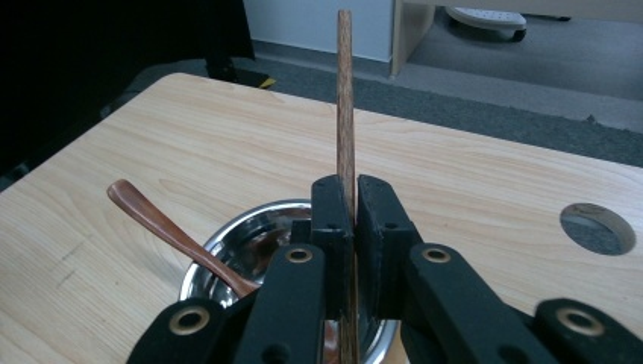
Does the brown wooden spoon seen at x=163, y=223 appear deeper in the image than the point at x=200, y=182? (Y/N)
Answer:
N
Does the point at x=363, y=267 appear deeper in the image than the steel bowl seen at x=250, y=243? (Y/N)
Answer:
N
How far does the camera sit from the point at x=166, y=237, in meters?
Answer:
About 0.216 m from the camera.
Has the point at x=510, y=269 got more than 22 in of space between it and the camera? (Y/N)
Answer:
N
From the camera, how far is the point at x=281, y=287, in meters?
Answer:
Roughly 0.062 m from the viewpoint.
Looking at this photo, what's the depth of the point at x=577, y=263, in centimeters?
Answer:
24.2 cm, roughly.
